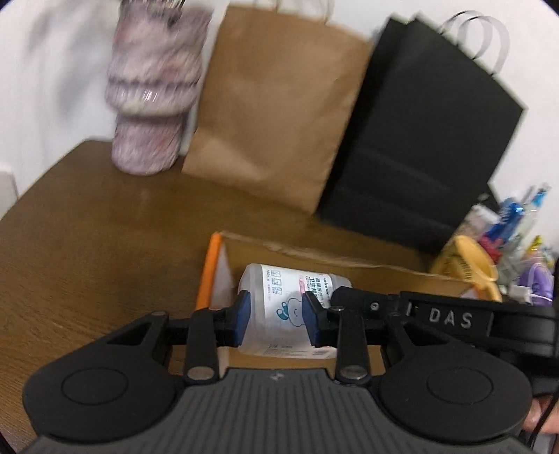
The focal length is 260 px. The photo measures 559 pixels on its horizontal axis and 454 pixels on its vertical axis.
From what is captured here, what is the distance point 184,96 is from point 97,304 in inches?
10.29

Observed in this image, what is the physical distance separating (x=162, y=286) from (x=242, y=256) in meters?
0.09

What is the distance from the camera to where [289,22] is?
0.838 feet

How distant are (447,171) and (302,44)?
10.68 inches

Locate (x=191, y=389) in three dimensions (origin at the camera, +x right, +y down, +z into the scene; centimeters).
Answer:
(-2.1, 3.7, 5.1)

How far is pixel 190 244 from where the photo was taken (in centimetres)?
27.3

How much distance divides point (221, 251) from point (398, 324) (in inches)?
5.65

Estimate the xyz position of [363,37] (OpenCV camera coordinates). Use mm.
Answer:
(112, -260, 260)

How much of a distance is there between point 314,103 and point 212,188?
7.27 inches

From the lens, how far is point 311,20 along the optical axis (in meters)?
0.25

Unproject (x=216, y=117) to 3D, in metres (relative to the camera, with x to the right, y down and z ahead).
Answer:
(-0.088, -0.164, 0.338)

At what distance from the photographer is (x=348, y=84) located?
296 mm

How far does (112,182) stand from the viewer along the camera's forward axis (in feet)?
1.00

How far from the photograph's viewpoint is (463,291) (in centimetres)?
28.5

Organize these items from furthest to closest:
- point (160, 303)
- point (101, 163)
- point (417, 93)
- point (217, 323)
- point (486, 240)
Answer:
point (486, 240) > point (101, 163) > point (417, 93) > point (160, 303) > point (217, 323)

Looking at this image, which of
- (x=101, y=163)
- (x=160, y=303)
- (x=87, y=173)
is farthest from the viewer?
(x=101, y=163)

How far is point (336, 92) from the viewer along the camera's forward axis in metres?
0.30

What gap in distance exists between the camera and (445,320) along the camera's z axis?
3.92 inches

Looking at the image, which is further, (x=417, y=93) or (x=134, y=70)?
(x=417, y=93)

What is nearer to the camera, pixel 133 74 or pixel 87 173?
pixel 133 74

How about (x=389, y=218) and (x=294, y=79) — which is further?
(x=389, y=218)

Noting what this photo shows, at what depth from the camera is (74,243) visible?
0.22m

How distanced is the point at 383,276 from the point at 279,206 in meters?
0.19
